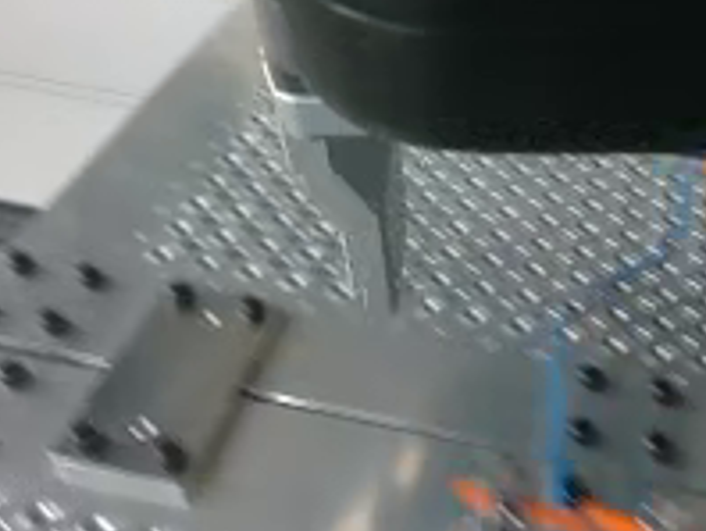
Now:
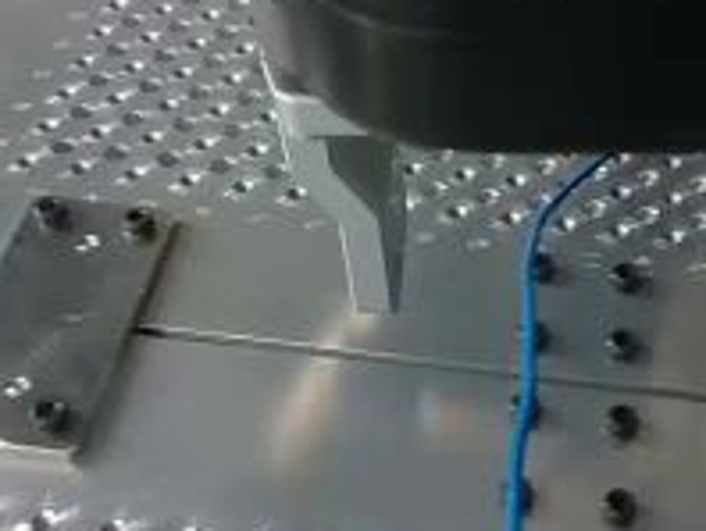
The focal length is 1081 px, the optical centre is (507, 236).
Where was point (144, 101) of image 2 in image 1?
[262, 215]
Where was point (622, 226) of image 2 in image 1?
[665, 352]
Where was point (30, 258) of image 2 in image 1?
[159, 328]
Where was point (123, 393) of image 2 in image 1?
[229, 446]
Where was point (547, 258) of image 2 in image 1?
[598, 371]
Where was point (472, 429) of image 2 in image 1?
[526, 505]
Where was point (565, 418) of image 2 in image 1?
[610, 506]
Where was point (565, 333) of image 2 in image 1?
[609, 432]
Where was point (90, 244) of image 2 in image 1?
[211, 322]
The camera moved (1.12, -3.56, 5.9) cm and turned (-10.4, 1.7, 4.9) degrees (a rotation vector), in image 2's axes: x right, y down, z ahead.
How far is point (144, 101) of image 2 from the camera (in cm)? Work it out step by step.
In image 1: (262, 215)
Lens distortion: small
With the camera's turn undone = (262, 215) rotated by (10.4, -1.7, -4.9) degrees = (214, 38)
Shift in x = 214 - 144 = 70 px
Pixels from centre = 214 - 507 = -293 px
Depth = (focal length * move right - pixels from centre * move ahead) / shift = (1081 * 1.12 - (-293) * 5.9) / 70 = (1210.72 - (-1728.7)) / 70 = 2939.42 / 70 = 42.0 cm
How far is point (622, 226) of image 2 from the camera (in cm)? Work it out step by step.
In image 1: (665, 352)
Lens distortion: small
With the camera's turn undone = (665, 352) rotated by (10.4, -1.7, -4.9) degrees = (633, 143)
Shift in y = 143 - 226 = -83 px
Pixels from centre = 143 - 236 = -93 px
Depth = (focal length * move down - pixels from centre * move ahead) / shift = (1081 * (-3.56) - (-93) * 5.9) / (-83) = (-3848.36 - (-548.7)) / (-83) = -3299.66 / (-83) = 39.8 cm
